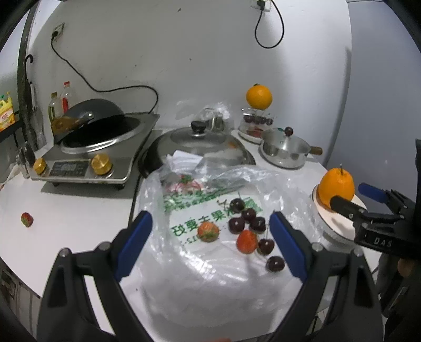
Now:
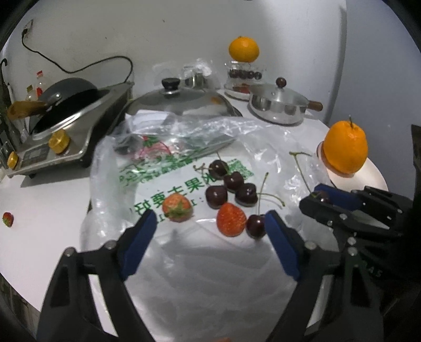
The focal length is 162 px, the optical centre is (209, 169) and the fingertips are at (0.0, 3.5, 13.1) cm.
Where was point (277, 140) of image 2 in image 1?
[282, 185]
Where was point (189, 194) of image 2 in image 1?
[215, 222]
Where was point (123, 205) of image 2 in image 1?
[167, 227]
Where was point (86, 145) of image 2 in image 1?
[129, 173]
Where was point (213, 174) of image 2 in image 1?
[233, 208]
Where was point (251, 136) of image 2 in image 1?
[262, 181]
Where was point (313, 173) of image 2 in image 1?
[306, 211]
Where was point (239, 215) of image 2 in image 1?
[254, 238]
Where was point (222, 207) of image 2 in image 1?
[241, 233]
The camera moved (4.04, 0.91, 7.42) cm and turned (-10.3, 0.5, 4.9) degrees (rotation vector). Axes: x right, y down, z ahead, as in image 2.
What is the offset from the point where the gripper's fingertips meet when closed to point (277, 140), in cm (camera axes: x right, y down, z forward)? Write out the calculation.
Same point in image 1: (282, 185)
Lens distortion: too large to triangulate
Depth ≈ 22.6 cm
Right of the camera ≈ 10.2 cm
Down from the camera ≈ -4.5 cm
From the fingertips = (right, down, depth) - fingertips = (10.2, -4.5, 22.6) - (0.0, 3.5, 13.1) = (10.2, -8.0, 9.5) cm
Would closing now pinch that exact spot? no
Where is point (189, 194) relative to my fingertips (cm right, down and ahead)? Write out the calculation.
Same point in image 1: (215, 222)
Lens distortion: small
Corrected for the turn = (215, 222) rotated by (10.3, -0.5, -4.9) degrees = (216, 191)
Parallax in x = 216 - 189 = 27 px
Pixels from centre = 216 - 209 = 7 px
Depth = (focal length · move right - pixels from centre · move ahead) / parallax = (162 · 4.04 - 7 · 7.42) / 27 = (654.48 - 51.94) / 27 = 602.54 / 27 = 22.3 cm
Right of the camera = (x - centre x) · depth / focal length = (189 - 209) · 22.3 / 162 = -2.8 cm
Down from the camera = (y - centre y) · depth / focal length = (194 - 169) · 22.3 / 162 = 3.4 cm
From the fingertips = (right, down, depth) - fingertips = (-2.8, 3.4, 22.3) - (0.0, 3.5, 13.1) = (-2.8, -0.1, 9.2) cm
Would closing now pinch that exact spot? no
